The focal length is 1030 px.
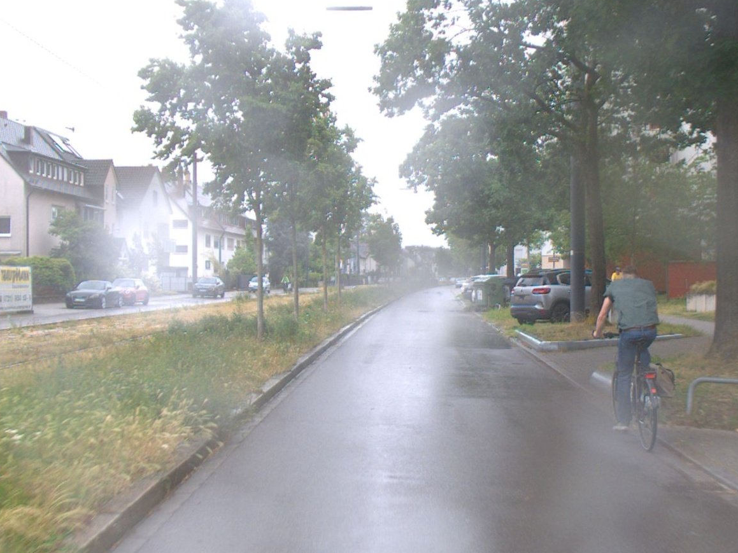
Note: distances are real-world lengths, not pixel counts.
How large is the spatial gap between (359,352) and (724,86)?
9.86 m

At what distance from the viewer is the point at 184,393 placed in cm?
996

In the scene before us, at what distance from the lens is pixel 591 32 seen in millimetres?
14460

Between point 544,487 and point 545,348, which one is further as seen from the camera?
point 545,348

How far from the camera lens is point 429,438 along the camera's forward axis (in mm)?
9949

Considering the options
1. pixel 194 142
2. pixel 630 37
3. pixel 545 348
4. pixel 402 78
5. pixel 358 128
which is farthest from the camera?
pixel 358 128

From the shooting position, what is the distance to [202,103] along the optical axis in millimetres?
19356

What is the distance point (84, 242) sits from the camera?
2737 inches

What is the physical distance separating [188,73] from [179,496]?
13153 mm

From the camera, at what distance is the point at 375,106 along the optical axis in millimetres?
25116

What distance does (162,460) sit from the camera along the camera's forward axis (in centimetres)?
769

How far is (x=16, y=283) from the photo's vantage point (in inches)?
1681

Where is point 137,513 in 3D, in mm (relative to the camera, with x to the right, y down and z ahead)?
(-1467, 1434, 6575)

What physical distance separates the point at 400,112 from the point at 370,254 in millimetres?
49113

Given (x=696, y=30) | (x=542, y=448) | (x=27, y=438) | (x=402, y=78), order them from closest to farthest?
(x=27, y=438) < (x=542, y=448) < (x=696, y=30) < (x=402, y=78)

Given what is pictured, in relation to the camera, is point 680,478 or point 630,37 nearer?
point 680,478

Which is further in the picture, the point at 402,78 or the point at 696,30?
the point at 402,78

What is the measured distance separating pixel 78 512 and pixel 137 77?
551 inches

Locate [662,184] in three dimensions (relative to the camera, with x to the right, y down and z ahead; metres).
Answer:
(13.74, -4.13, 47.66)

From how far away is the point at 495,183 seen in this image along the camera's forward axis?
40.5 metres

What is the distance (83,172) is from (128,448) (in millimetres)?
72368

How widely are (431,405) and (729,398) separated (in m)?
3.47

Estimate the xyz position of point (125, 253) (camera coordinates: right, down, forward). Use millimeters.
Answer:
(-18710, -1690, 80001)
